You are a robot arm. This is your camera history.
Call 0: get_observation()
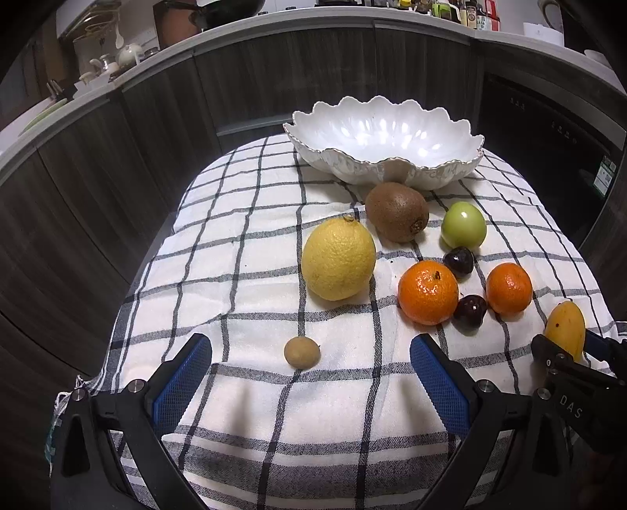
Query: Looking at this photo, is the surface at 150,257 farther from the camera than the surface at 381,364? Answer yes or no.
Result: yes
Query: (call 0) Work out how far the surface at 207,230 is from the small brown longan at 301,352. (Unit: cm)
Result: 19.4 centimeters
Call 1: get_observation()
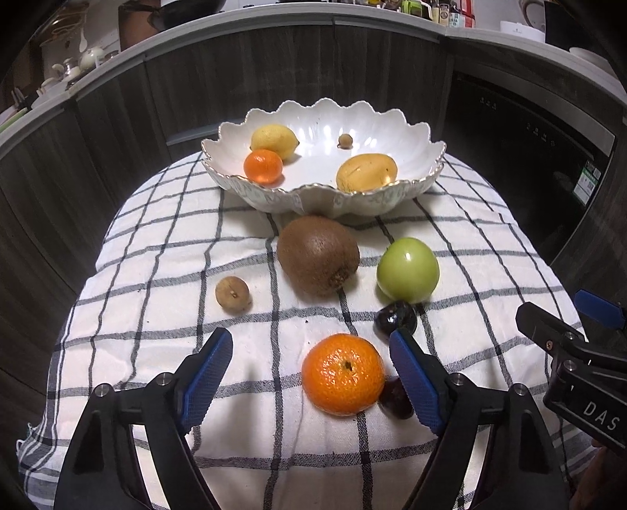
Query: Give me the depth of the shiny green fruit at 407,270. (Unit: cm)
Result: 15.1 centimeters
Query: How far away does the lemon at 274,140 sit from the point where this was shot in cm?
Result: 27.1 centimeters
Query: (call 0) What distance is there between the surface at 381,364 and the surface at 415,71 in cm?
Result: 88.0 centimeters
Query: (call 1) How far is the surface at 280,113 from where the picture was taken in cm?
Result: 32.9 centimeters
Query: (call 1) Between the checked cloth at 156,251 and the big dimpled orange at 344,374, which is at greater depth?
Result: the checked cloth
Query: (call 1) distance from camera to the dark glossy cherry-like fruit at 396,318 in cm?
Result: 14.7 centimeters
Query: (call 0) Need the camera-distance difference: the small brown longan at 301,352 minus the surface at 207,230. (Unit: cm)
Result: -12.0 centimeters
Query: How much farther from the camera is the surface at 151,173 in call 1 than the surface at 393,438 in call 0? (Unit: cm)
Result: 61.9 centimeters
